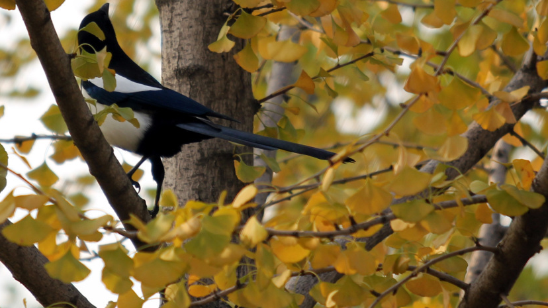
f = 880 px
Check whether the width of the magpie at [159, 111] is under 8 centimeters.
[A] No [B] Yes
[A]

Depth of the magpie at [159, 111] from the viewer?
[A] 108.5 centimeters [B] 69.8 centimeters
[A]

